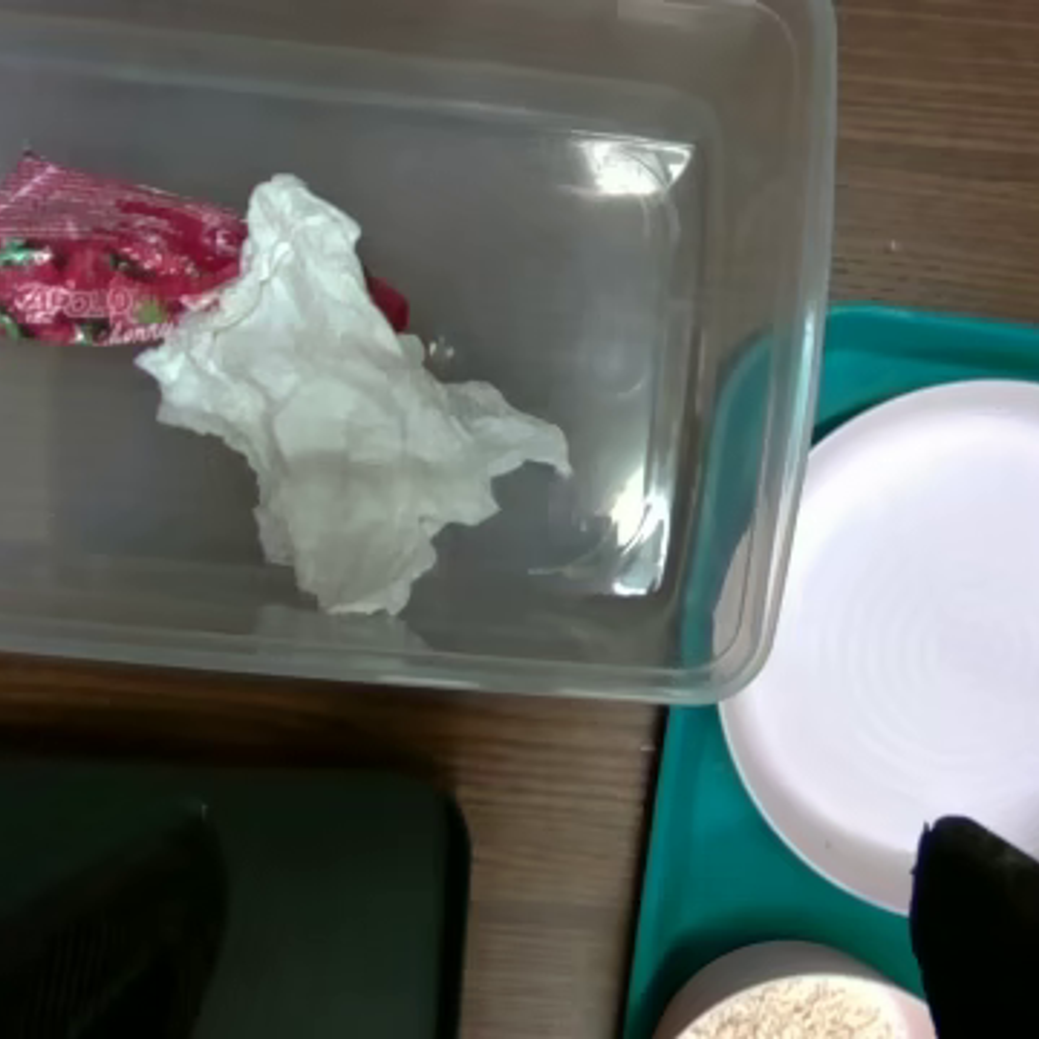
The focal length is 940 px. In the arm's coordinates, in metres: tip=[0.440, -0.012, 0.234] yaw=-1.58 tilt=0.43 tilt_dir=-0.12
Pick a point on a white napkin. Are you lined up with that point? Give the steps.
White napkin: pixel (376, 445)
Spot straight below the gripper: (535, 599)
Offset right in the image ≈ -0.049 m
Offset up in the image ≈ 0.051 m
Image right, in the arm's axes = (cos(yaw), sin(yaw)) = (cos(-1.58), sin(-1.58)) = (-0.009, -1.000)
Image up, in the arm's axes = (-sin(yaw), cos(yaw)) = (1.000, -0.009)
Move = offset right * image right + offset up * image up = -0.049 * (-0.009, -1.000) + 0.051 * (1.000, -0.009) = (0.051, 0.049) m
Goal = tip + move = (0.440, -0.012) + (0.051, 0.049) = (0.491, 0.037) m
Length of the move = sqrt(0.051^2 + 0.049^2) = 0.071 m
Lined up (within 0.02 m)? 0.071 >= 0.02, so no
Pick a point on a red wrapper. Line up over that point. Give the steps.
Red wrapper: pixel (105, 255)
Spot straight below the gripper: (535, 599)
Offset right in the image ≈ -0.129 m
Offset up in the image ≈ 0.106 m
Image right, in the arm's axes = (cos(yaw), sin(yaw)) = (cos(-1.58), sin(-1.58)) = (-0.009, -1.000)
Image up, in the arm's axes = (-sin(yaw), cos(yaw)) = (1.000, -0.009)
Move = offset right * image right + offset up * image up = -0.129 * (-0.009, -1.000) + 0.106 * (1.000, -0.009) = (0.107, 0.128) m
Goal = tip + move = (0.440, -0.012) + (0.107, 0.128) = (0.547, 0.116) m
Length of the move = sqrt(0.107^2 + 0.128^2) = 0.167 m
Lined up already (within 0.02 m)? 0.167 >= 0.02, so no
